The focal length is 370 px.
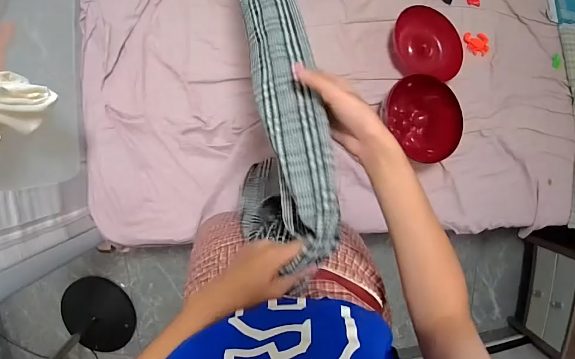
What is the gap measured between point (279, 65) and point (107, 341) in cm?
139.7

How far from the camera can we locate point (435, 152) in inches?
35.65

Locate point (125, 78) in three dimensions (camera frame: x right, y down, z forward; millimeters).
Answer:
(-399, -269, 858)

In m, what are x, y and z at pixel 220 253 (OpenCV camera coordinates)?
(-0.112, 0.123, 0.605)

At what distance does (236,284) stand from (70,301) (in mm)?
1400

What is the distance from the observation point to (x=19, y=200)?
1.780ft

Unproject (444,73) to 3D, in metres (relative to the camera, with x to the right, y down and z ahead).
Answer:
(0.439, -0.293, 0.924)

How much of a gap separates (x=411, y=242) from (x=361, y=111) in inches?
6.12

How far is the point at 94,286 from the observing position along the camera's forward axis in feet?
4.40

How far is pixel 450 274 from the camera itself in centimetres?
37.9

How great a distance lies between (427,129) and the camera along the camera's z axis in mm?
900

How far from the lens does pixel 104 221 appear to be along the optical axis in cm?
85.6

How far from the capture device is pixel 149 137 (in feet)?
2.85

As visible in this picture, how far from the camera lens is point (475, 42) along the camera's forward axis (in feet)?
3.13

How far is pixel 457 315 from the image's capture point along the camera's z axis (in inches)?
13.97
